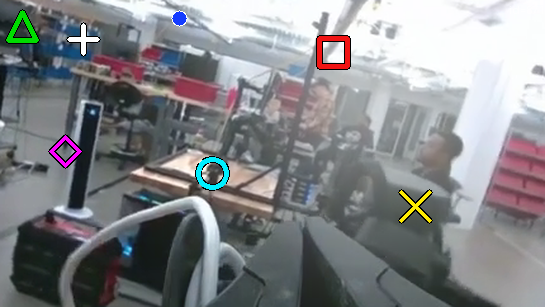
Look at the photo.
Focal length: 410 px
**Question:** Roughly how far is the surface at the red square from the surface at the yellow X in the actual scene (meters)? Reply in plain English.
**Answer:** It's about 5.3 meters.

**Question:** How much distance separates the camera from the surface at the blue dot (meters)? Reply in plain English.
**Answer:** Looks like 5.4 meters.

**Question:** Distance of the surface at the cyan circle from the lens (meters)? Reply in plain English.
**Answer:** Estimated at 2.3 meters.

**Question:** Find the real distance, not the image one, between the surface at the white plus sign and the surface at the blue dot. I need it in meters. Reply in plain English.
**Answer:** Estimated: 1.3 meters.

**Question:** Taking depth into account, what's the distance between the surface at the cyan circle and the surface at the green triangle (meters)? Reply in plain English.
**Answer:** Just about 3.1 meters.

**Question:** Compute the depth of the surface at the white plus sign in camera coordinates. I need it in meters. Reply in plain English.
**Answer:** Roughly 5.3 meters from the viewpoint.

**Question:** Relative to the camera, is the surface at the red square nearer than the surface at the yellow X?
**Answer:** no

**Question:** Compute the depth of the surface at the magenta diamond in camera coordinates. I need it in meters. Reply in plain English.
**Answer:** Somewhere near 5.0 meters.

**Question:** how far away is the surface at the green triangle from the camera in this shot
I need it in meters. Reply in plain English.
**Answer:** Estimated at 4.1 meters.

